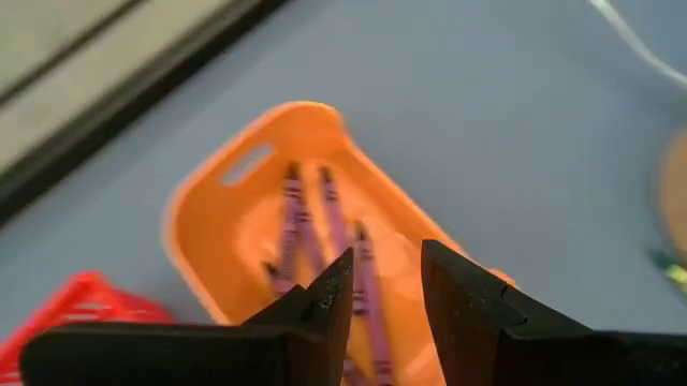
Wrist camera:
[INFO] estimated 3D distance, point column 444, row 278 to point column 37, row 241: 27.6 centimeters
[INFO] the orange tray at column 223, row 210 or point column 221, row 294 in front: point column 221, row 294
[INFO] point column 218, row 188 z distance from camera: 18.4 centimeters
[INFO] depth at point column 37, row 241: 23.2 centimeters
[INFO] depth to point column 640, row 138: 22.1 centimeters
